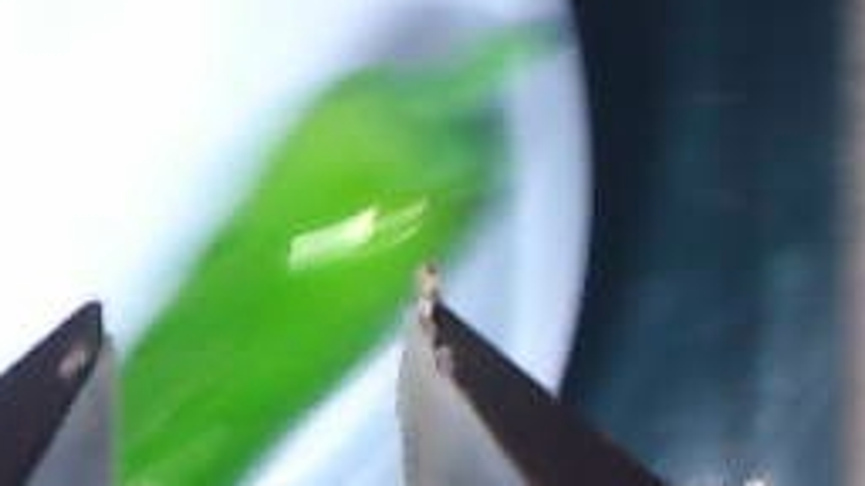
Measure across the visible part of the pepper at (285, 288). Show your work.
True size ~ 2.7 cm
Edges: (217, 232), (365, 355)
Size in the image = sqrt((365 - 217)**2 + (355 - 232)**2) = 192 px
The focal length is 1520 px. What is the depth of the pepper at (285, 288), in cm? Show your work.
Distance from the camera = focal length * true size / size in the image = 1520 * 2.7 / 192 = 21.4 cm
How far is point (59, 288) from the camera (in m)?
0.261
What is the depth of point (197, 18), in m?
0.243
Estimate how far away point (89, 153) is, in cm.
25.6
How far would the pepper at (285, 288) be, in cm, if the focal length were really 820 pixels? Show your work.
Distance from the camera = focal length * true size / size in the image = 820 * 2.7 / 192 = 11.5 cm
